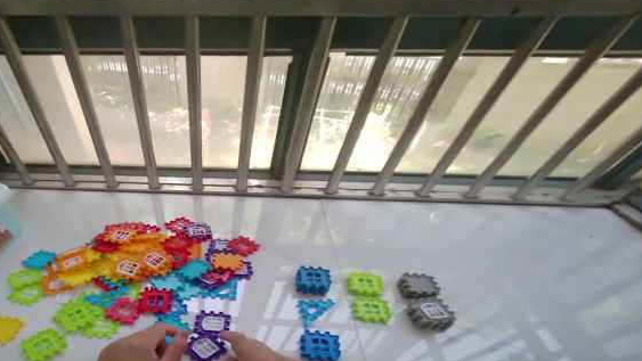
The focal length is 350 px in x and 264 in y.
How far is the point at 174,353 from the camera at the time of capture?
0.350 m

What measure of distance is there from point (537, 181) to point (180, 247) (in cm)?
77.1

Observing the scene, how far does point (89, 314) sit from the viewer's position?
0.410m

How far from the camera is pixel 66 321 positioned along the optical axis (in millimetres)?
390

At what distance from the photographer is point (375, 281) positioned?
0.607m

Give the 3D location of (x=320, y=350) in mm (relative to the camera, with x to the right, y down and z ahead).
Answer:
(11, 298, 447)

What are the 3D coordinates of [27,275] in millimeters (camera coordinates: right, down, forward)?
(-471, 189, 451)

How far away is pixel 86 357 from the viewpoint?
0.351 meters

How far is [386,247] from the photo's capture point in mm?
1036

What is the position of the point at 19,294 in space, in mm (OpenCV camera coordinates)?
(-460, 220, 415)

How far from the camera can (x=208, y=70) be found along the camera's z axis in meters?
5.885

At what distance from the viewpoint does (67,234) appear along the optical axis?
0.670 m

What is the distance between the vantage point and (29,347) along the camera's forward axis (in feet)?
1.104
